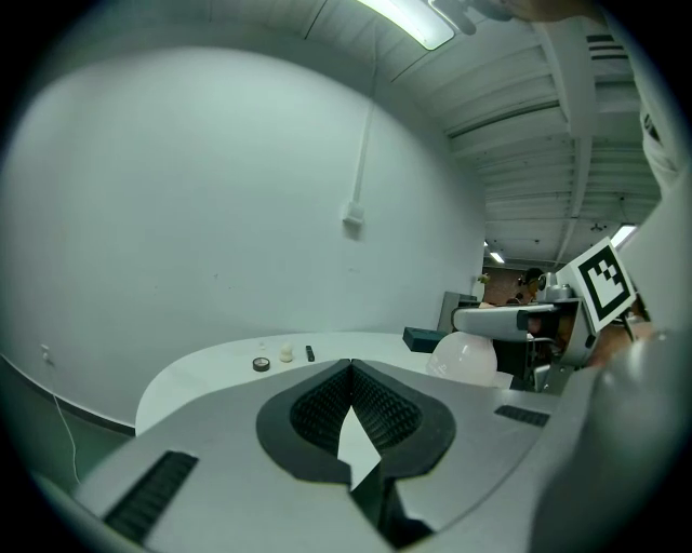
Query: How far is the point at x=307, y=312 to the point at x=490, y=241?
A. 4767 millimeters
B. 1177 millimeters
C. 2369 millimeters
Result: A
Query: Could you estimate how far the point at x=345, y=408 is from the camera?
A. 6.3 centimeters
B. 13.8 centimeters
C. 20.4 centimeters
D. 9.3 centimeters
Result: D
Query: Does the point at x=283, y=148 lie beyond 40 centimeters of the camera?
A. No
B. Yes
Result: B
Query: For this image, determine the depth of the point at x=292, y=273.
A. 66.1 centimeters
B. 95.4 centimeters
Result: A
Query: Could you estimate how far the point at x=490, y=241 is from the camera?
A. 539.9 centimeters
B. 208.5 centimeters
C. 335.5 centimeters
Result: C
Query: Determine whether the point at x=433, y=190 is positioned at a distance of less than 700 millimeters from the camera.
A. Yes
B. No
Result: B
